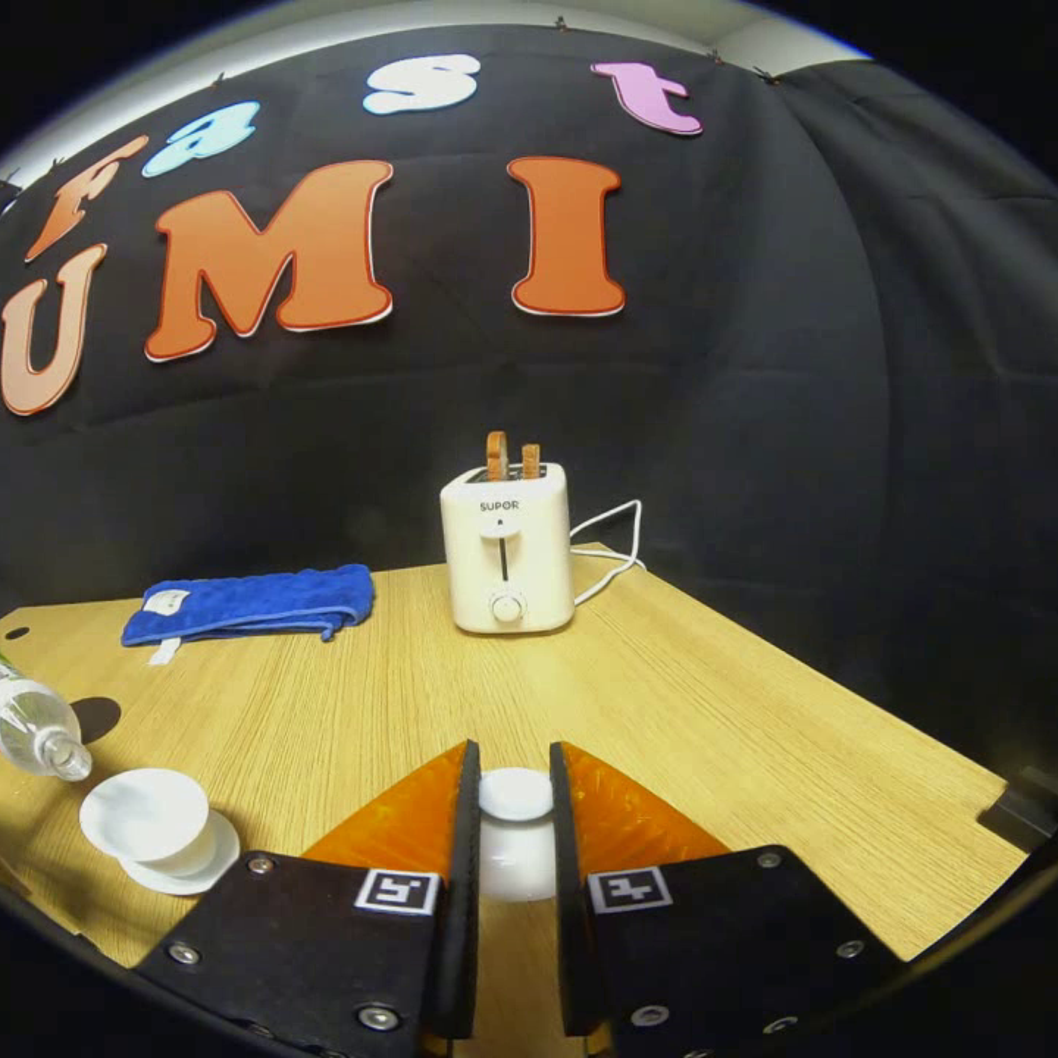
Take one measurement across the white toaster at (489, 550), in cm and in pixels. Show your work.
True size ~ 11.9 cm
Edge pixels: (445, 555), (569, 543)
Size in pixels = sqrt((569 - 445)**2 + (555 - 543)**2) = 125 px
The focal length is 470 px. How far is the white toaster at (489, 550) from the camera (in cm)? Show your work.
Depth = focal length * true size / size in pixels = 470 * 11.9 / 125 = 44.7 cm
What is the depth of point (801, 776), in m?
0.203
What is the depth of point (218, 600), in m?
0.511
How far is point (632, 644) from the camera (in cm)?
41.1
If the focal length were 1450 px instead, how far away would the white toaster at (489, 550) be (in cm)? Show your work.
Depth = focal length * true size / size in pixels = 1450 * 11.9 / 125 = 138.0 cm
